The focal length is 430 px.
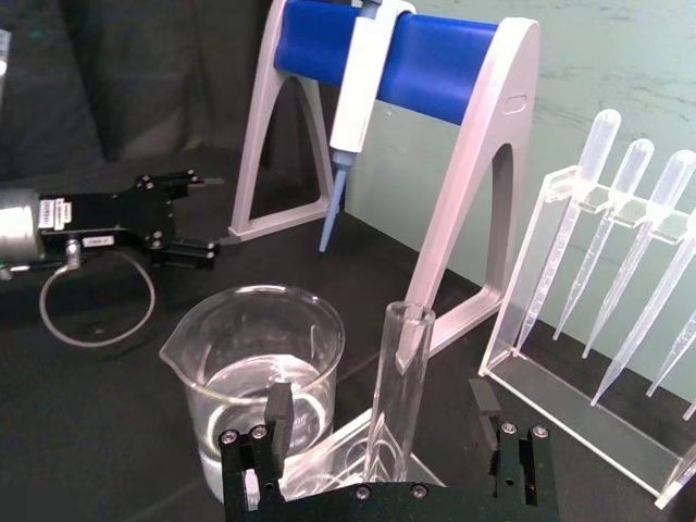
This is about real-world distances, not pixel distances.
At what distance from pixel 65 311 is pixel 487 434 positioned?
419mm

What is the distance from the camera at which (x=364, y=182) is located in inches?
39.76

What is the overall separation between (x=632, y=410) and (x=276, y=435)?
338mm

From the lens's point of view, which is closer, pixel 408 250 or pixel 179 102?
pixel 408 250

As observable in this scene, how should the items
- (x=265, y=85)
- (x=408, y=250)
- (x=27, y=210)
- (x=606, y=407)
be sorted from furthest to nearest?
(x=408, y=250) → (x=265, y=85) → (x=606, y=407) → (x=27, y=210)

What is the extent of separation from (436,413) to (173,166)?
0.61 metres

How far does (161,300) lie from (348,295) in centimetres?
19.7

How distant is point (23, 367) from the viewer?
35.9 centimetres

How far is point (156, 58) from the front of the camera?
0.70 metres

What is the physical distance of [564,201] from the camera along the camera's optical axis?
0.970 ft

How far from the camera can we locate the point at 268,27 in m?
0.46

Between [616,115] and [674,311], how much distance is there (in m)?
0.51

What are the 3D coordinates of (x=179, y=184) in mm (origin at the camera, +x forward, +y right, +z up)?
(398, -156, 72)

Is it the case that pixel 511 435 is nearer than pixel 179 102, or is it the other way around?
pixel 511 435

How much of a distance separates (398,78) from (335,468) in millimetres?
303

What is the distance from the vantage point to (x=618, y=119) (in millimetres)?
259

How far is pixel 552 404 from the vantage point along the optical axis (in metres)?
0.35

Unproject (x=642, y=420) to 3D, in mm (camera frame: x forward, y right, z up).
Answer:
(342, 238, -128)

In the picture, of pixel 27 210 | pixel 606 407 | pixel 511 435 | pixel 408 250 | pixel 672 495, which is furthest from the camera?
pixel 408 250

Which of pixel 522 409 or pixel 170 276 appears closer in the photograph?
pixel 522 409

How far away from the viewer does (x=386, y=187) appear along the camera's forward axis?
0.97 metres

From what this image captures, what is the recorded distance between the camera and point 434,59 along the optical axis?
12.70 inches

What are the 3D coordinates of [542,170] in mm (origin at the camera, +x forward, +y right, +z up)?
(693, 316, 149)
